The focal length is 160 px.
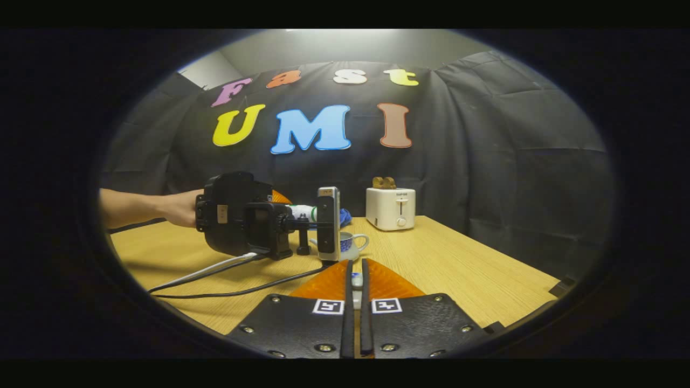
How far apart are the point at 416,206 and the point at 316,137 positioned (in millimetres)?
569

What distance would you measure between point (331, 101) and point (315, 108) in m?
0.083

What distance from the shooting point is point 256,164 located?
0.650 m

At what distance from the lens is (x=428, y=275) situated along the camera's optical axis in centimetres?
22.6

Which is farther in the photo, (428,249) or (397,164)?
(397,164)

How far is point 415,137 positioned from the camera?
0.628m

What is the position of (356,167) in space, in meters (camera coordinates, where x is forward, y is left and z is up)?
(0.661, -0.046, 0.184)

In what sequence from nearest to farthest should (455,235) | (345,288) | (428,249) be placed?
(345,288), (428,249), (455,235)

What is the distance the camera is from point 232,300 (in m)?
0.138

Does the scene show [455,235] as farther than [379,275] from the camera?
Yes

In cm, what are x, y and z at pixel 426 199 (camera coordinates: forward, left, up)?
(68.3, -37.2, 4.1)

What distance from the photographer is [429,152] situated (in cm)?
63.6

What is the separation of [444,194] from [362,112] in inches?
22.04

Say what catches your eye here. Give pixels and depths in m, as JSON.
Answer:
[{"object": "small white teapot lid", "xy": [356, 280], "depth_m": 0.102}]

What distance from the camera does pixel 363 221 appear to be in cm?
65.4

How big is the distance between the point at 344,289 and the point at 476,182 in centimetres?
73.3

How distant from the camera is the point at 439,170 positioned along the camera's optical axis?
2.059ft

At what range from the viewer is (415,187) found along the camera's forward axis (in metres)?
0.679
